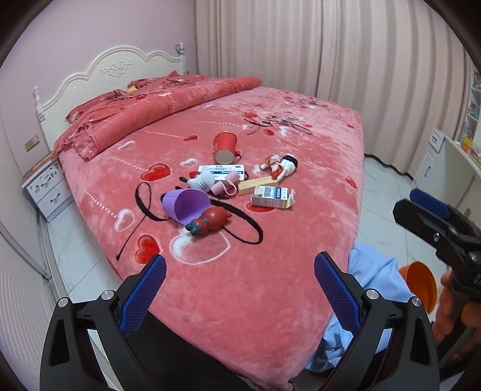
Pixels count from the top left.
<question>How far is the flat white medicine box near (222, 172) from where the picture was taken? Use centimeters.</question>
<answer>43.6</answer>
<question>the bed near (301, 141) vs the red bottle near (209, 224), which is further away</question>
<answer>bed</answer>
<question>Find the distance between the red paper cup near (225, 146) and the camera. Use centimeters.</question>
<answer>46.5</answer>
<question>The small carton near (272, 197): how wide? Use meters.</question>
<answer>0.044</answer>
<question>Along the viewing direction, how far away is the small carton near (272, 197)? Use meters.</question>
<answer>0.357</answer>
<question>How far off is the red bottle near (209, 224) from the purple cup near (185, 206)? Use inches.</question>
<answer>2.4</answer>
